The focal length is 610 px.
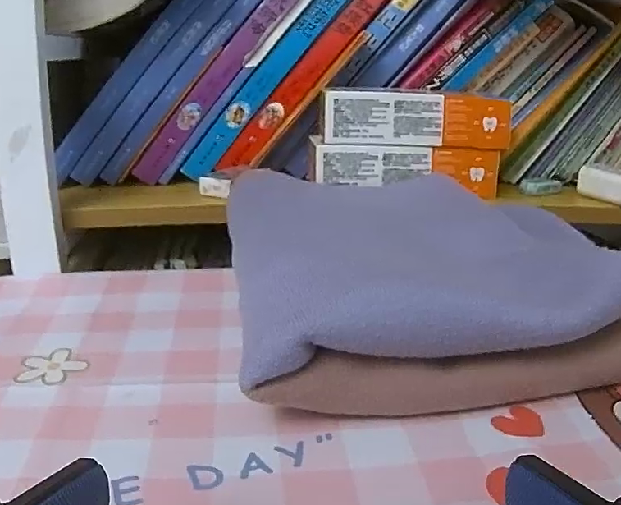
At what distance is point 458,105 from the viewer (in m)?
0.445

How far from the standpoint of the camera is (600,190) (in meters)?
0.482

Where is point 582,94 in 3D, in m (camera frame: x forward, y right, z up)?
(0.509, 0.246, 0.148)

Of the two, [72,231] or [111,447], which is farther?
[72,231]

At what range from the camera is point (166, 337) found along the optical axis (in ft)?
1.078

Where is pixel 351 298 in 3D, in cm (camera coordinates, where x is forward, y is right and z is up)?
(23.9, 1.6, -1.8)

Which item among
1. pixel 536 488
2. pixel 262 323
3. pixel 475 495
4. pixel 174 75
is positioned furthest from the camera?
pixel 174 75

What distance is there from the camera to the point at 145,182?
0.500 meters

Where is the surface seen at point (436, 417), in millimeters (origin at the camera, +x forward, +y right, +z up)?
(257, 55, -71)

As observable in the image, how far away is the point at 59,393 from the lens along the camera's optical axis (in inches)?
10.69

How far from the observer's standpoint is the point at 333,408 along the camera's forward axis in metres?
0.244

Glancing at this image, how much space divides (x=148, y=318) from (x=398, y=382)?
0.171 meters

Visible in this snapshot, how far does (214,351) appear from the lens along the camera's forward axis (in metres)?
0.315

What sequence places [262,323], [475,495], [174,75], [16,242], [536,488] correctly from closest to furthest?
[536,488], [475,495], [262,323], [16,242], [174,75]

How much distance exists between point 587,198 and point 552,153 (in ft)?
0.187

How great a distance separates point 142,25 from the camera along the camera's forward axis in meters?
0.475

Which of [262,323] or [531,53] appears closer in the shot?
[262,323]

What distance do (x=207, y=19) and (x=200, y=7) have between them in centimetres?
1.1

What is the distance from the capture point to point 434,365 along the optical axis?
24.9 centimetres

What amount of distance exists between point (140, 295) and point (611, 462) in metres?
0.292

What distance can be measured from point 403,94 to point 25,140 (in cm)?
27.2

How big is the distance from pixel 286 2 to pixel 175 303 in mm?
258

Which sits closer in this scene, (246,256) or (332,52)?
(246,256)
